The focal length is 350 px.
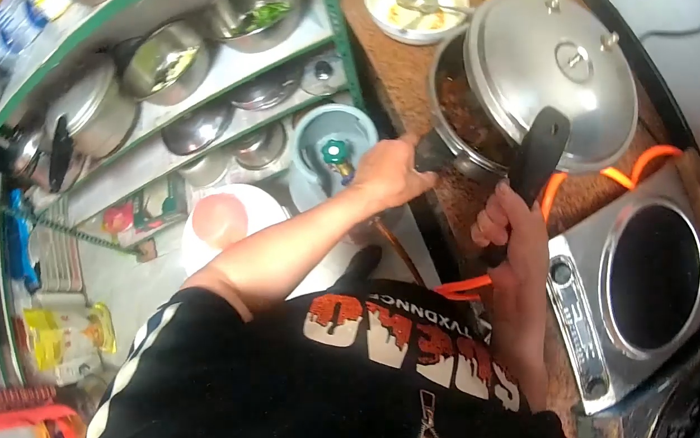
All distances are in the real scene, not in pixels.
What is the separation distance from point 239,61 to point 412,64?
1.505ft

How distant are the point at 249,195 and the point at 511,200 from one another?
97.2cm

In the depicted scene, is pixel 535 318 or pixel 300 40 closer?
pixel 535 318

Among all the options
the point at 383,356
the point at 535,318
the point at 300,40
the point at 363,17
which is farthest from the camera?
the point at 300,40

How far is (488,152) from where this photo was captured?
1.668 ft

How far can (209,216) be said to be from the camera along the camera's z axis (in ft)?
3.23

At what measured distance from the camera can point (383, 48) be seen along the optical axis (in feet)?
2.05

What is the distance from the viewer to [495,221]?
1.052 ft

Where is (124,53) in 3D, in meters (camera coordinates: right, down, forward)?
(-0.618, -0.438, 0.707)

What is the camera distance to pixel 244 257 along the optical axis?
1.122 ft

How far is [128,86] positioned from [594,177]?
1133 millimetres

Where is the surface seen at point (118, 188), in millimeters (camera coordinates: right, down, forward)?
(-862, -103, 1075)

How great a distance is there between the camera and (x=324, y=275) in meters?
1.34

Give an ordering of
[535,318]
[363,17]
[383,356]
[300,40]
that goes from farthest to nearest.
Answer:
1. [300,40]
2. [363,17]
3. [535,318]
4. [383,356]

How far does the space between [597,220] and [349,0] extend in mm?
658

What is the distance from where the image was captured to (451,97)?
0.55 m

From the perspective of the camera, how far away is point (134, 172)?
3.517 ft

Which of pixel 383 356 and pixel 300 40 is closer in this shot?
pixel 383 356

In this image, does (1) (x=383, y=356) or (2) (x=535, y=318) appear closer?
(1) (x=383, y=356)

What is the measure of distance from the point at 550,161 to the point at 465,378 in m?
0.24

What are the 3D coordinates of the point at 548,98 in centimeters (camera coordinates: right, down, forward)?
(27.0, -16.2, 39.4)

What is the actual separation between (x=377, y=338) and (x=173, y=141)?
1.04 m

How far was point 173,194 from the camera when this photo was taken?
121.8 cm
